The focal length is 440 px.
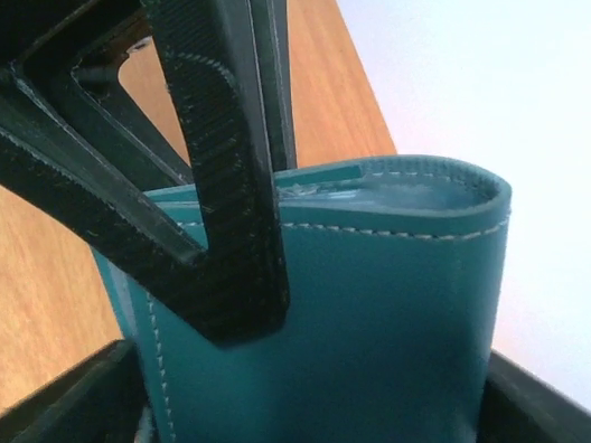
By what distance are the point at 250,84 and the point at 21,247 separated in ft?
1.09

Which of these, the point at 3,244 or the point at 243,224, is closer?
the point at 243,224

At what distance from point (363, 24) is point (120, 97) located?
2.237 ft

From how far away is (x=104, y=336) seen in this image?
344 millimetres

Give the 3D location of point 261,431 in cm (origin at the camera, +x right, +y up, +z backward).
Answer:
(-0.6, -3.6, -7.6)

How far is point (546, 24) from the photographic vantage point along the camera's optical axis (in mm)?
517

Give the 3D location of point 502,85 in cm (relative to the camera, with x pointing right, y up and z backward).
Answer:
(27.0, 17.8, -56.8)

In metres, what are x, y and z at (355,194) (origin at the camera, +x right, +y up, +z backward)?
(0.011, 0.005, -0.080)

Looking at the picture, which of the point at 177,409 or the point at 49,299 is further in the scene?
the point at 49,299

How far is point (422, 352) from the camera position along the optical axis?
0.07 m

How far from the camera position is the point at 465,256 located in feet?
0.20

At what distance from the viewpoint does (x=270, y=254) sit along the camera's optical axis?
6.7 cm

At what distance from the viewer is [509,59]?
1.817 feet

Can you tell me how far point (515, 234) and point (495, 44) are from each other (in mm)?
252

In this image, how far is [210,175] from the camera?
6.4 centimetres

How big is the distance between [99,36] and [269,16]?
3.6cm

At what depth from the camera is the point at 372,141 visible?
0.66 m

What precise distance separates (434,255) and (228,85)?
37 mm

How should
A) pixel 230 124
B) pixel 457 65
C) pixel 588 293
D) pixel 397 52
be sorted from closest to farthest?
pixel 230 124, pixel 588 293, pixel 457 65, pixel 397 52

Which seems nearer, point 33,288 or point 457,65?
point 33,288

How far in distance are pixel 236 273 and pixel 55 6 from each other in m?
0.05

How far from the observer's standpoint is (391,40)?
66.9 cm

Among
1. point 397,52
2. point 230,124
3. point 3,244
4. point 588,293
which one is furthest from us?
point 397,52
